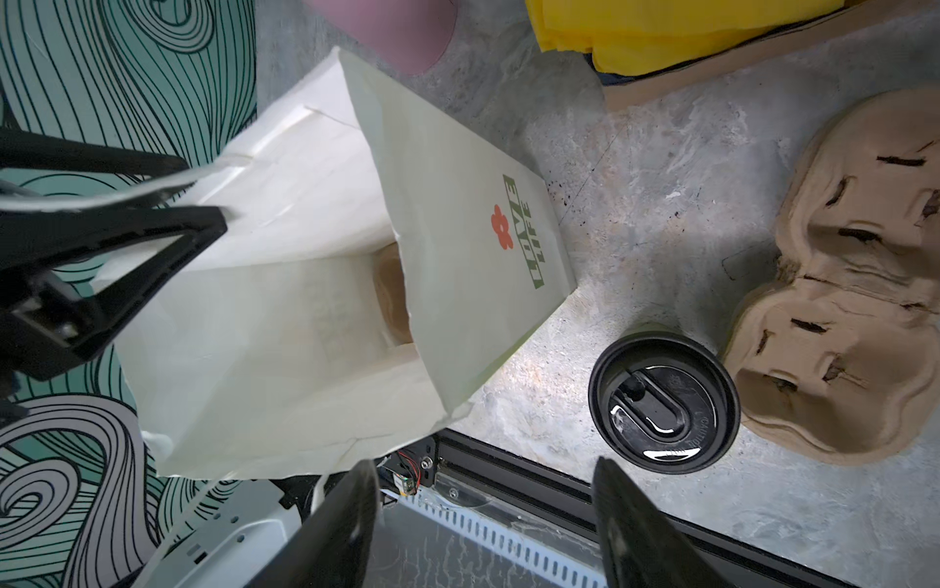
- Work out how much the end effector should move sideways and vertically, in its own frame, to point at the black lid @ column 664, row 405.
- 11.3 centimetres right, then 6.4 centimetres down.
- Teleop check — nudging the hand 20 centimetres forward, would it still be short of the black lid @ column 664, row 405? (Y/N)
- N.
